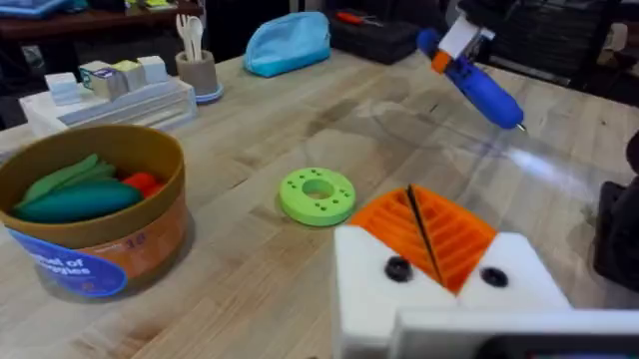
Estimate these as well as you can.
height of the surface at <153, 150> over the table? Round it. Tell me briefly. It's 3 in up.
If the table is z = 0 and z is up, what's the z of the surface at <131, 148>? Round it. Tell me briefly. Its height is 3 in.
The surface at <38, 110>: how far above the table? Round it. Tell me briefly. Its height is 2 in.
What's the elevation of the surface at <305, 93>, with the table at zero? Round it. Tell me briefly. Its height is 0 in.
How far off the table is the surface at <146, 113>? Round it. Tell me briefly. It's 1 in up.
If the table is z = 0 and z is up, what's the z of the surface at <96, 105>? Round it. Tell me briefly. It's 2 in up.
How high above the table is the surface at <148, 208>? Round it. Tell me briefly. It's 4 in up.
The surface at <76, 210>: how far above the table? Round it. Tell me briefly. It's 4 in up.
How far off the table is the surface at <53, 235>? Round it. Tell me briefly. Its height is 4 in.
